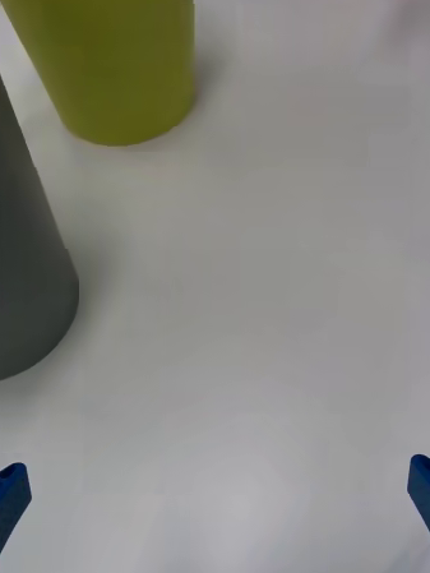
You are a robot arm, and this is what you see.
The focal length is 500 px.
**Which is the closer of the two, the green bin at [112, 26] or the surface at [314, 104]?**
the green bin at [112, 26]

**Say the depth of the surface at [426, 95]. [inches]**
roughly 23 inches

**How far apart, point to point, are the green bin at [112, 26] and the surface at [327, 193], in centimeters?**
roughly 24 centimeters

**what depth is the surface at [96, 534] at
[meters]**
roughly 0.36 meters

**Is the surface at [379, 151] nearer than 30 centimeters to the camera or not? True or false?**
false

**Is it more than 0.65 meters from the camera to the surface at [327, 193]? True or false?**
false

